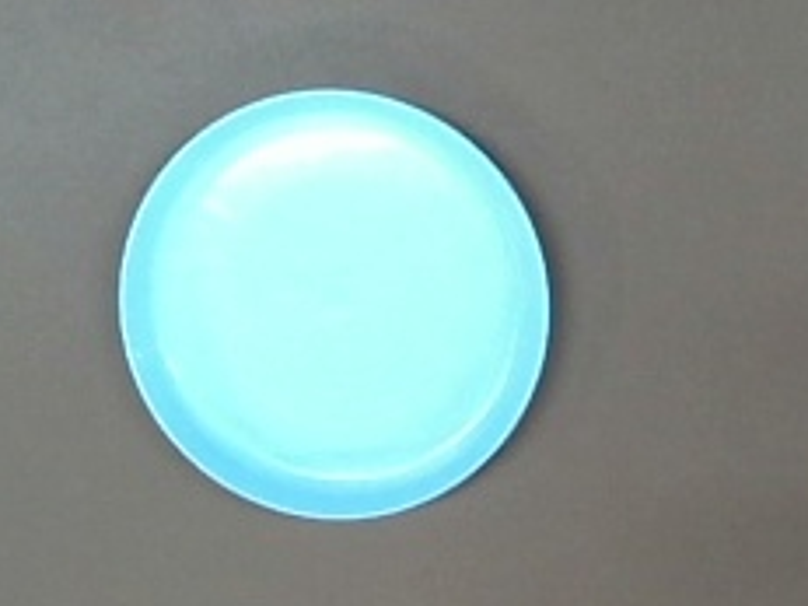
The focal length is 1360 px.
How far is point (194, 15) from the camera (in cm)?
58.0
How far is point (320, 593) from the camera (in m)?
0.624
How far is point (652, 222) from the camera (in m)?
0.594
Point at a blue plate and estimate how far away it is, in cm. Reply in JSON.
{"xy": [337, 285], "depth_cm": 59.6}
